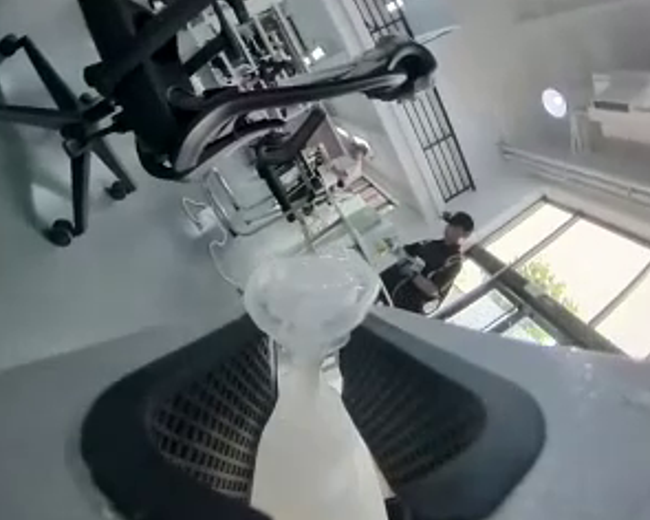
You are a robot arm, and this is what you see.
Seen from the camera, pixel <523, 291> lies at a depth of 473.8 centimetres.
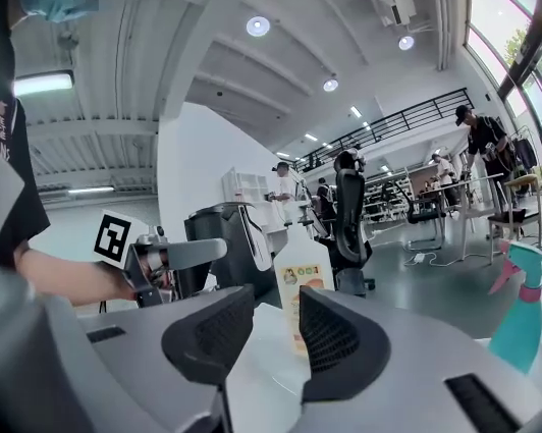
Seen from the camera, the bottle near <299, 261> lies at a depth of 25.1 centimetres.
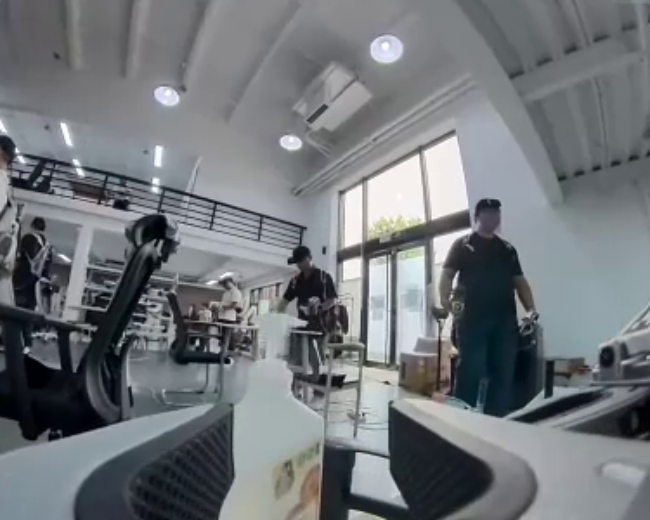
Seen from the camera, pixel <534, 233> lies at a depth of 291.1 centimetres.
